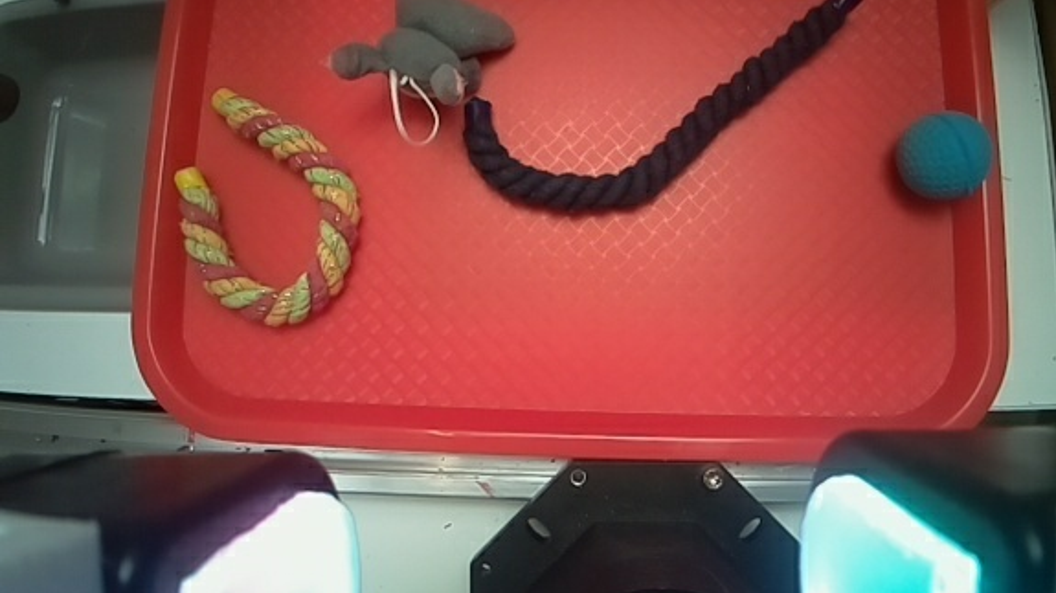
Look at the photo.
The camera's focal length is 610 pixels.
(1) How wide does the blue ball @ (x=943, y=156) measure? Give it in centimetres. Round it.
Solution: 4 centimetres
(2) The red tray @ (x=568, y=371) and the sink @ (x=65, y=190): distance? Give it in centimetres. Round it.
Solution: 28 centimetres
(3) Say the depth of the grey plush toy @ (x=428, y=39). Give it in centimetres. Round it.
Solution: 26 centimetres
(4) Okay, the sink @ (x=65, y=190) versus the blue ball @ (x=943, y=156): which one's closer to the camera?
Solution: the blue ball
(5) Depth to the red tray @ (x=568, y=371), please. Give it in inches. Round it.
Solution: 11 inches
